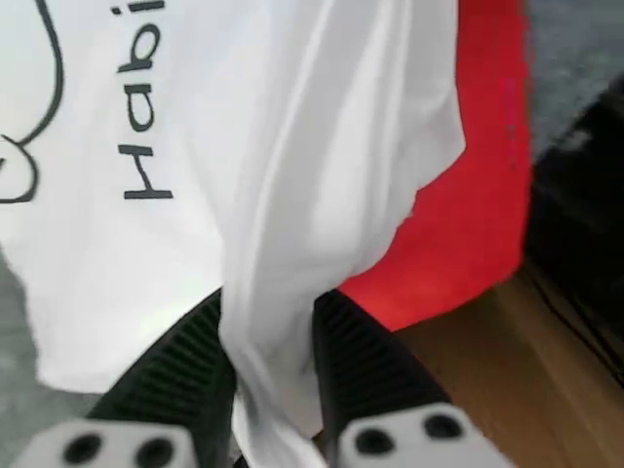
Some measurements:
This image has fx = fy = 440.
Compare the surface at column 229, row 323 with the surface at column 374, row 430: which one is closer to the camera?
=> surface at column 374, row 430
Work out how far the surface at column 414, row 370 is from the camera's viewpoint. In cm, please.
=> 9.3
the camera and the surface at column 134, row 386 less than 3.9 cm apart? Reply YES or NO.
=> NO
I want to know how far the surface at column 134, row 386 is from the surface at column 122, row 402. In cm, please.
=> 0.4
The surface at column 398, row 395 is how far from the camera, in cm?
=> 8.7
How far into the scene is the surface at column 397, row 420, counting from the camera, in cm?
=> 7.7
